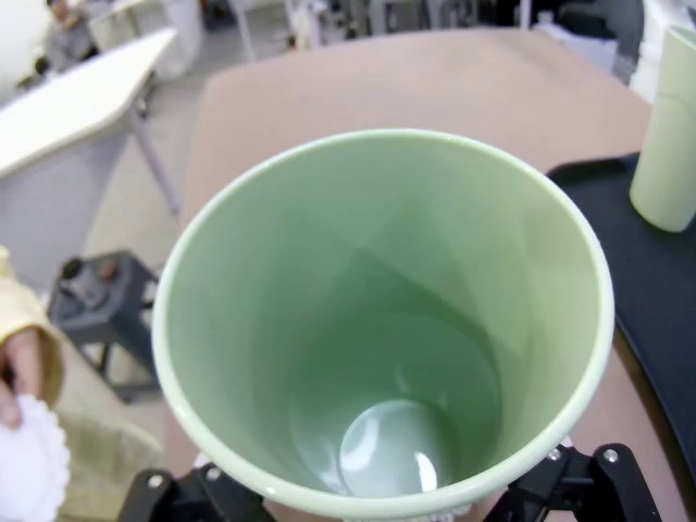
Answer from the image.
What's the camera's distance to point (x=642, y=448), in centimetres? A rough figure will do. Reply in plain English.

The scene depth at point (x=642, y=448) is 16 centimeters.

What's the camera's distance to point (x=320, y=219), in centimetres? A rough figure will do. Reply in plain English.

The scene depth at point (x=320, y=219) is 12 centimeters.

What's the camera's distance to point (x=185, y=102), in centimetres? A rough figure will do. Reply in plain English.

The scene depth at point (x=185, y=102) is 255 centimeters.

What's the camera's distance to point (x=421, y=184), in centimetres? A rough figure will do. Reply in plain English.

The scene depth at point (x=421, y=184) is 11 centimeters.

